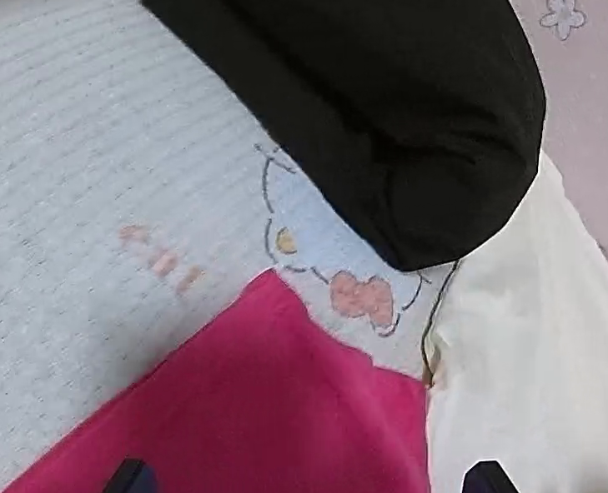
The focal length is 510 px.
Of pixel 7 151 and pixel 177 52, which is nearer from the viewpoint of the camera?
pixel 7 151

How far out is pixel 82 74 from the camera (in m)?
0.223

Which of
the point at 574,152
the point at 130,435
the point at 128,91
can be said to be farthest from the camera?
the point at 574,152

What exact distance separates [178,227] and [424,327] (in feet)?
0.525

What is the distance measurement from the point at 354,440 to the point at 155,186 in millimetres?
149

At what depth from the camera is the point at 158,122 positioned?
24.2 centimetres

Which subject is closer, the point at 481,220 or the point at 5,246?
the point at 5,246

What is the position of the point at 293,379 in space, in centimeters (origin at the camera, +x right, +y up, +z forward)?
(-0.5, -5.9, 22.1)

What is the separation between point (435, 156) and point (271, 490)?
7.40 inches

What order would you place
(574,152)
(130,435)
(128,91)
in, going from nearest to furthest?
(130,435), (128,91), (574,152)

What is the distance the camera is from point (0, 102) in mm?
191

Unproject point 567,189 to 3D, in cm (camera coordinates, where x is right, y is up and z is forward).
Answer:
(30.9, 7.6, 54.9)

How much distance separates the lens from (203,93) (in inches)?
10.52

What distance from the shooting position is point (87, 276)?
19.3cm

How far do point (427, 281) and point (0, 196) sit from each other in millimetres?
247

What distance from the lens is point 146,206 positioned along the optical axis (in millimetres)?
222

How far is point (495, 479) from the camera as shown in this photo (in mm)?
91

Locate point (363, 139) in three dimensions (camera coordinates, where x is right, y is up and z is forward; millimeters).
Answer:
(34, 62, 290)

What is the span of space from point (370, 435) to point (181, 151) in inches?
6.46

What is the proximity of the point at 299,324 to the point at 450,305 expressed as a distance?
13.0cm

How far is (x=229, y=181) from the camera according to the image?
0.841 ft

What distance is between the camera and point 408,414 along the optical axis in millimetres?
251

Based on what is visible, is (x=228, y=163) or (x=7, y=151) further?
(x=228, y=163)
